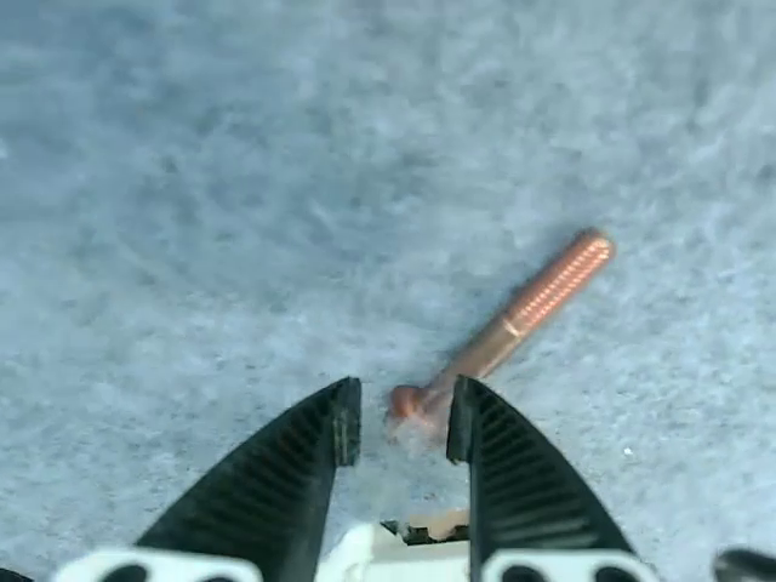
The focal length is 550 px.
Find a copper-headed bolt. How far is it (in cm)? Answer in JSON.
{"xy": [531, 306], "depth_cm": 13.3}
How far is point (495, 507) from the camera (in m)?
0.087
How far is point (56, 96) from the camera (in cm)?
10.7
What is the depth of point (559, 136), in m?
0.112
